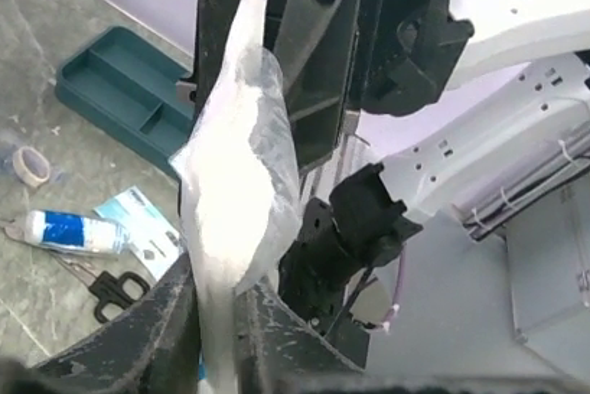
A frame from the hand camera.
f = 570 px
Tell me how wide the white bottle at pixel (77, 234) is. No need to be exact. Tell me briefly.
The white bottle at pixel (77, 234) is roughly 3 cm across.
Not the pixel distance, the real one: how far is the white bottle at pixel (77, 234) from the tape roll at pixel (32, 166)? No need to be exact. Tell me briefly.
The white bottle at pixel (77, 234) and the tape roll at pixel (32, 166) are 10 cm apart.
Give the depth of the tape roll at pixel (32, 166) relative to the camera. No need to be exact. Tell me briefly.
The estimated depth of the tape roll at pixel (32, 166) from the camera is 54 cm.
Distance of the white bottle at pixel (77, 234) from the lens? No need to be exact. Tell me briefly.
The white bottle at pixel (77, 234) appears at a camera distance of 49 cm.
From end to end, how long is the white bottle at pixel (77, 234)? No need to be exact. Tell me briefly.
The object referred to as the white bottle at pixel (77, 234) is roughly 9 cm long.
